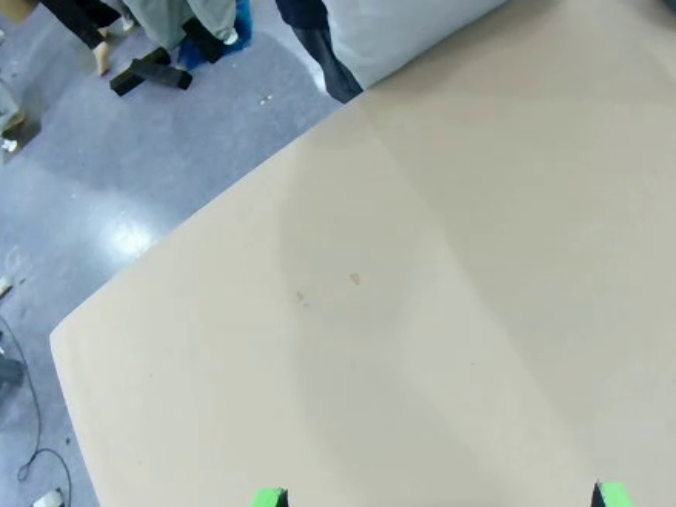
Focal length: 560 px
30 cm — is the point at (379,361) closer than that to the camera? -> no
Does the point at (507,342) lie farther from the camera than the point at (71,39)? -> no
Tell me how far into the scene the point at (220,34) sits, measured from the camera. Use cm. -> 203.1 cm
